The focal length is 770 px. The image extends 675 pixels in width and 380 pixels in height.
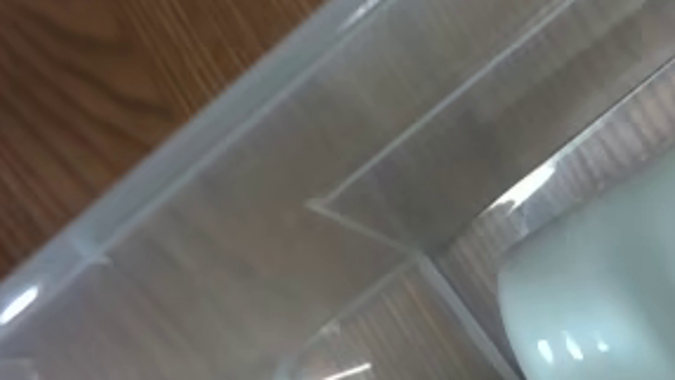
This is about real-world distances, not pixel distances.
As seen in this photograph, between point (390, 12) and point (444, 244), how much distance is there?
0.136 m

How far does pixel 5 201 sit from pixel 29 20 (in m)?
0.071

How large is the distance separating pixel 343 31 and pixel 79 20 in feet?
0.703

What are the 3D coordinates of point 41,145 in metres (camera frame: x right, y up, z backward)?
(-0.110, 0.016, -0.318)

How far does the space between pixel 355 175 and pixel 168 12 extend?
15.3 centimetres

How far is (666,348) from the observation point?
0.167 metres

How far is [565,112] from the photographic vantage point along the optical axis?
0.801 feet

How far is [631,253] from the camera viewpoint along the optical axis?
0.171 metres

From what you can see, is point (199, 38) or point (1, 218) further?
point (1, 218)

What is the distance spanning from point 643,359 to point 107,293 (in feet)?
0.384

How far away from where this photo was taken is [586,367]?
0.575 ft

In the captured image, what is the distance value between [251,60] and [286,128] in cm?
15.4

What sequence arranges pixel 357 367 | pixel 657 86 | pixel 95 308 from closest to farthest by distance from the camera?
pixel 95 308
pixel 657 86
pixel 357 367

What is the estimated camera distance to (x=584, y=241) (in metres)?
0.180

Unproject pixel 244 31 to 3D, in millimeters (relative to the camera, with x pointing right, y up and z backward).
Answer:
(-32, 57, -292)

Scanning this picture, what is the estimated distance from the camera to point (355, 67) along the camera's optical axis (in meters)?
0.138

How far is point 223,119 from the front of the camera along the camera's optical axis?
5.35 inches

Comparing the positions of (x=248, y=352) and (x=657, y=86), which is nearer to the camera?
(x=657, y=86)

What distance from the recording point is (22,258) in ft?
1.038

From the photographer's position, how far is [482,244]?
0.818 feet

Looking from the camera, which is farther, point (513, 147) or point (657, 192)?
point (513, 147)

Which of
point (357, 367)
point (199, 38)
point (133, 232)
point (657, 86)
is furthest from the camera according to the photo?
point (199, 38)

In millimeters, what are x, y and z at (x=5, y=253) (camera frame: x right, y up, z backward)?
(-124, -25, -319)
